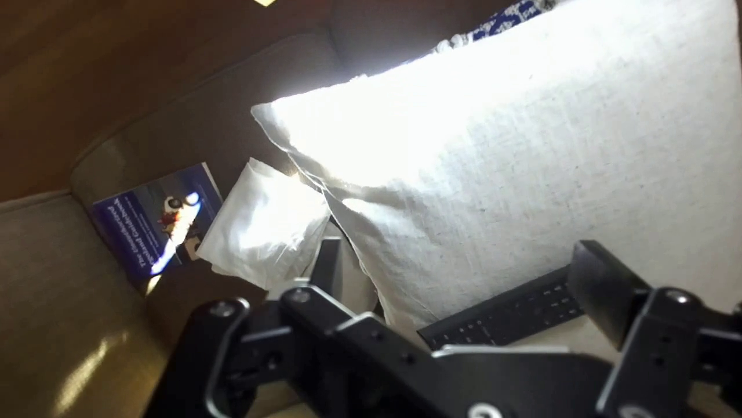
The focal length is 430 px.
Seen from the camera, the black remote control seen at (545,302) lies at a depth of 36.8 cm.
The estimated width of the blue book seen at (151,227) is 15.3 cm.
